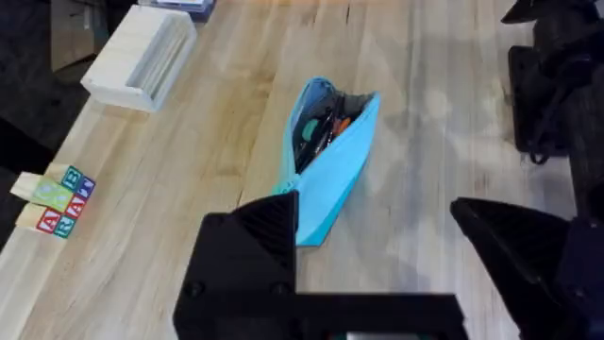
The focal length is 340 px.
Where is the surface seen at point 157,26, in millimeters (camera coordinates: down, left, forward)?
(-250, 243, 587)

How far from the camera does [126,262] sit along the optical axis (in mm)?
464

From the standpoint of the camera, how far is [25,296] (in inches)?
17.92

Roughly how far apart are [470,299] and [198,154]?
420 mm

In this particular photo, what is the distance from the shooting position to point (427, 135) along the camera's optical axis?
0.517m

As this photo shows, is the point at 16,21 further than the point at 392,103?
Yes

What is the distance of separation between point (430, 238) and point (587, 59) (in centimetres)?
26.6

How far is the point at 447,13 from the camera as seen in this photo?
62.9 cm

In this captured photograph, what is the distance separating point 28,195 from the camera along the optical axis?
0.424 metres

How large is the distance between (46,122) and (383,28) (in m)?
1.739

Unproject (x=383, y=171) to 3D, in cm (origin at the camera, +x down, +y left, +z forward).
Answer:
(-0.3, -12.2, 49.5)

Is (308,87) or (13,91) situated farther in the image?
(13,91)

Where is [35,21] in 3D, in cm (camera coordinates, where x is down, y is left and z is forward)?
(-90.5, 157.3, 204.7)

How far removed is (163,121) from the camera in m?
0.565

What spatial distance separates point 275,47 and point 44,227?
1.472ft

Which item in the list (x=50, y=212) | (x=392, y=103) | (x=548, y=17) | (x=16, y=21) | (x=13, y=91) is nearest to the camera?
(x=548, y=17)

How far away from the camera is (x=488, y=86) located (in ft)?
1.803

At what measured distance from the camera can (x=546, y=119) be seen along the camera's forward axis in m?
0.493

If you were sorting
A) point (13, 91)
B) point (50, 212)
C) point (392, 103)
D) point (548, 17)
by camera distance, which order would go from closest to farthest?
point (548, 17) → point (50, 212) → point (392, 103) → point (13, 91)

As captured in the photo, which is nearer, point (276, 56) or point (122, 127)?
point (122, 127)

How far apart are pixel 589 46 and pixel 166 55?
590mm

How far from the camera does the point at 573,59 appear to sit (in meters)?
0.390

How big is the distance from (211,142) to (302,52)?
0.757 ft
